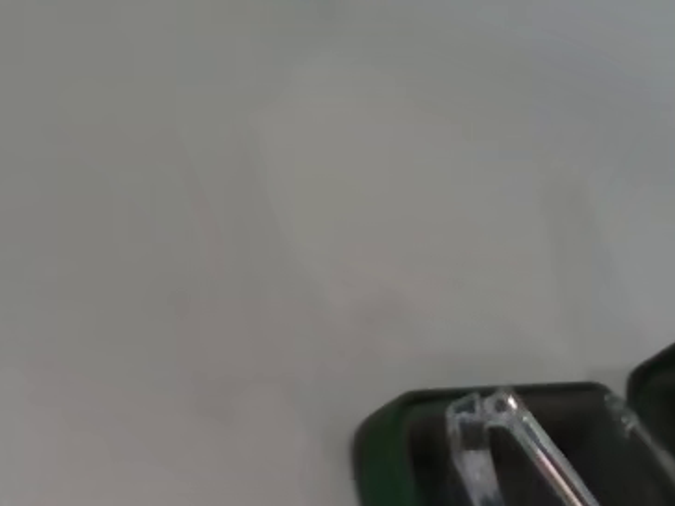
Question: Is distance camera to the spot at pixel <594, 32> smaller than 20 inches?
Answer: Yes.

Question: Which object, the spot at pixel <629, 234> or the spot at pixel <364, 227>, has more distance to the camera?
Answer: spot at pixel <629, 234>

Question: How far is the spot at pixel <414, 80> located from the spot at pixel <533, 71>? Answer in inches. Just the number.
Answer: 1.8

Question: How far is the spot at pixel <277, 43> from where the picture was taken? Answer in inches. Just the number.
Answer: 10.2

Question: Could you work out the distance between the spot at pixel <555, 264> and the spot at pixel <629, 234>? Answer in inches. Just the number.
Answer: 1.3

